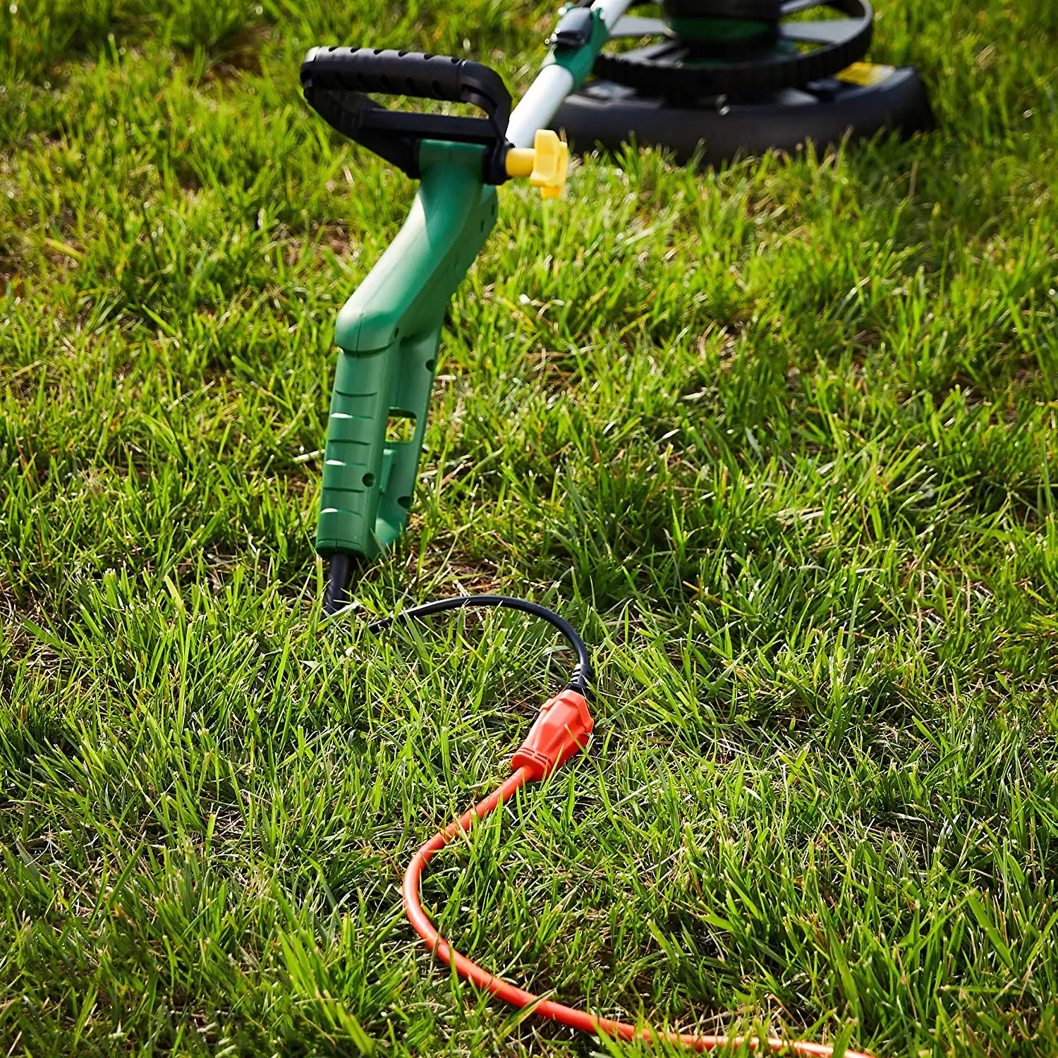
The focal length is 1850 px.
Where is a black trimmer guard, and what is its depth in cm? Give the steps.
Pixel: (748, 118)
Endpoints: (554, 127), (929, 108)
Apparent size = sqrt((929 - 554)^2 + (127 - 108)^2) = 375 px
True size: about 36.9 cm
Distance = focal length * true size / apparent size = 1850 * 36.9 / 375 = 182.0 cm
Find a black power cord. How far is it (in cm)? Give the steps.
Pixel: (507, 603)
Endpoints: (372, 622), (587, 649)
Apparent size = sqrt((587 - 372)^2 + (649 - 622)^2) = 217 px
True size: about 14.5 cm
Distance = focal length * true size / apparent size = 1850 * 14.5 / 217 = 123.6 cm
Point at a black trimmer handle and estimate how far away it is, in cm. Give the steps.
Pixel: (408, 80)
Endpoints: (302, 77), (505, 124)
Apparent size = sqrt((505 - 302)^2 + (124 - 77)^2) = 208 px
True size: about 13.9 cm
Distance = focal length * true size / apparent size = 1850 * 13.9 / 208 = 123.6 cm
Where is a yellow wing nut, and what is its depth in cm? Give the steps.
Pixel: (542, 163)
Endpoints: (512, 147), (565, 182)
Apparent size = sqrt((565 - 512)^2 + (182 - 147)^2) = 64 px
True size: about 4.2 cm
Distance = focal length * true size / apparent size = 1850 * 4.2 / 64 = 121.4 cm
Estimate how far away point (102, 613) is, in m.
1.24
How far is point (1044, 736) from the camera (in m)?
1.16
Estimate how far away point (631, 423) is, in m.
1.41
